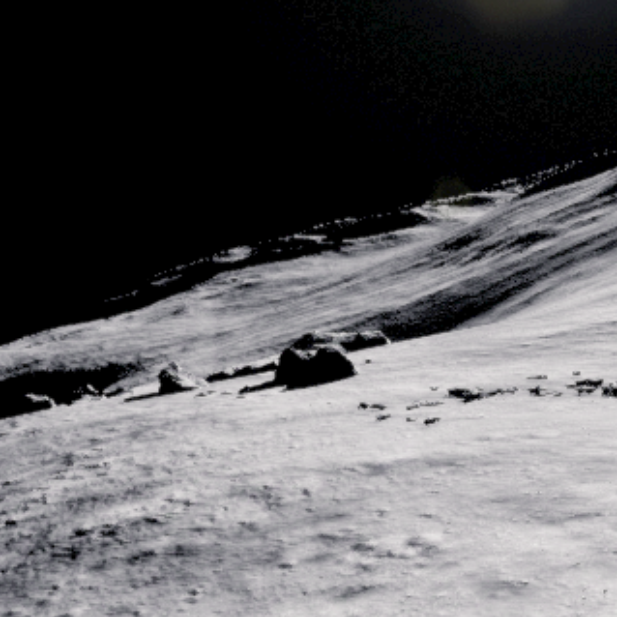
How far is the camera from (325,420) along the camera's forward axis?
27.7 meters

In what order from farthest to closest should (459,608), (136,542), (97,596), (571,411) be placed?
1. (571,411)
2. (136,542)
3. (97,596)
4. (459,608)

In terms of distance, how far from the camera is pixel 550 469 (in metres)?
14.6

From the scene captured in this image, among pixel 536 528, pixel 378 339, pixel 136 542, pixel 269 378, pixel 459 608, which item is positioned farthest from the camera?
pixel 378 339

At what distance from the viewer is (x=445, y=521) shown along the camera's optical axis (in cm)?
1289

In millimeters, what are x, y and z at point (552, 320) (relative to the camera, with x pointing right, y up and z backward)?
(24361, -1325, -58215)

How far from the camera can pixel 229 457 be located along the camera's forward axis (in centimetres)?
2384

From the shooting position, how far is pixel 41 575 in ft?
57.2

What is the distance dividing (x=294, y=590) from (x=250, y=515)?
530 centimetres

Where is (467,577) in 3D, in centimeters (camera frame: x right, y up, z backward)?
(269, -453, -1007)

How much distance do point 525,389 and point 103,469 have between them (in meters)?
19.3

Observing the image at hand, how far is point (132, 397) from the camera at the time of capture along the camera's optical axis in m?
56.0

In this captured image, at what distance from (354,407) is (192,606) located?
17.9 meters

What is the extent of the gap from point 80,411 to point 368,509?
40.4 metres

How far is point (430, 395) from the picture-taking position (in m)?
31.2

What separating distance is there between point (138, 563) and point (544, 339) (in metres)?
39.1

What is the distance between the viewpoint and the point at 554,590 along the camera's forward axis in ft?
28.8

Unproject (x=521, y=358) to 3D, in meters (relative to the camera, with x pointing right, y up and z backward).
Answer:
(14.69, -3.57, -40.52)

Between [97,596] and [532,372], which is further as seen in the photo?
[532,372]

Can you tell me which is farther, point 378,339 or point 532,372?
point 378,339

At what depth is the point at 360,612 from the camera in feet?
33.1

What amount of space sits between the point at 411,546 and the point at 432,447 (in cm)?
727

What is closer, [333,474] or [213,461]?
[333,474]
